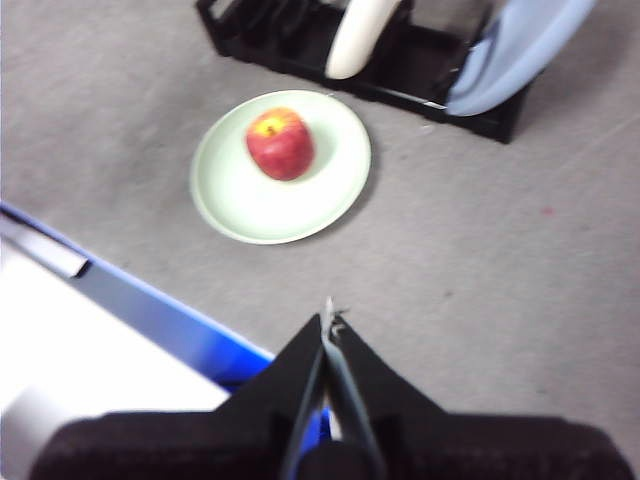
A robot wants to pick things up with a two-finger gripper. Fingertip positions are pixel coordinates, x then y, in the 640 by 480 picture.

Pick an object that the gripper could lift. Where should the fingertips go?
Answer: [[242, 163], [320, 132]]

